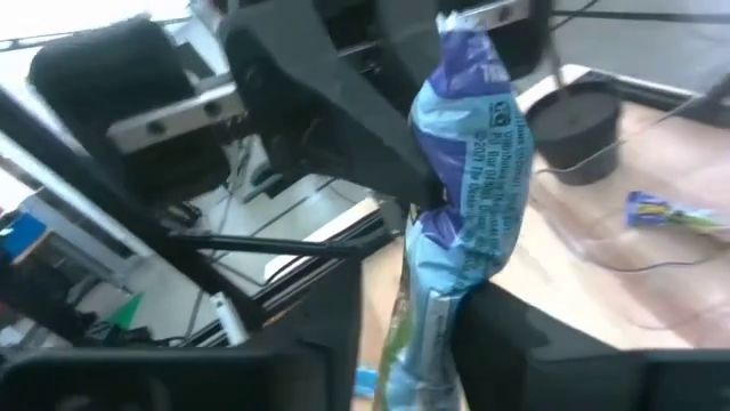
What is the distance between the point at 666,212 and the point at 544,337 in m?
0.463

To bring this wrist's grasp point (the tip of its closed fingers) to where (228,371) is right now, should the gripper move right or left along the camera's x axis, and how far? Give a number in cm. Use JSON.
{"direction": "left", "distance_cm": 2.4}

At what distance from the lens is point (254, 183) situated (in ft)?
3.601

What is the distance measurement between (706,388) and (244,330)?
0.692m

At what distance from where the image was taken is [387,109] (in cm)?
9.0

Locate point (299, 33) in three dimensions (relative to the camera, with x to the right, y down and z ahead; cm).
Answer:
(-2.0, -5.2, 10.9)

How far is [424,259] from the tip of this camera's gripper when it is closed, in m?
0.027

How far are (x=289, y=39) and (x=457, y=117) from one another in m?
0.062

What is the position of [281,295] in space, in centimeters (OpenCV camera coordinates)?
(-16.4, 16.5, 70.5)

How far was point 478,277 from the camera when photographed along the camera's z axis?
0.276ft

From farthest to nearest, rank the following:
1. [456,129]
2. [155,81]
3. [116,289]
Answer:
1. [116,289]
2. [155,81]
3. [456,129]

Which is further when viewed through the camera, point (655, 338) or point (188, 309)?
point (188, 309)

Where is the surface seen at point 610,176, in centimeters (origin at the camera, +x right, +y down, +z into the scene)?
(32.6, -4.3, 49.2)

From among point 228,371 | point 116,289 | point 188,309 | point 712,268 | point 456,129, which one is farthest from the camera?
point 116,289

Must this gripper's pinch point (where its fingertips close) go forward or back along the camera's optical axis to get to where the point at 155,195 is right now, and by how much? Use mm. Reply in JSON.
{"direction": "forward", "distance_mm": 34}

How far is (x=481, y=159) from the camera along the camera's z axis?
7.4 centimetres

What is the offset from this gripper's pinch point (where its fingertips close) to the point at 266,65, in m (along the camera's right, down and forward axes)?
(-0.041, -0.061, 0.001)

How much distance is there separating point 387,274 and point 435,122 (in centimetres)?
54.2

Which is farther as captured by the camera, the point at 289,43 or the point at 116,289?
the point at 116,289

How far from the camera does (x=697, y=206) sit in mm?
398

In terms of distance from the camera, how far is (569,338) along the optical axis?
6.1cm

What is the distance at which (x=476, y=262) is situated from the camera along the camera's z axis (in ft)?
0.269

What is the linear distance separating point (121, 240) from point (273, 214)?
2.171m

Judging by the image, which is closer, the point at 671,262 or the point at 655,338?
the point at 655,338

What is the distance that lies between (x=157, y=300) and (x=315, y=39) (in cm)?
396.4

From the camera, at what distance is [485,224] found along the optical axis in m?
0.079

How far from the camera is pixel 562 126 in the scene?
0.469 meters
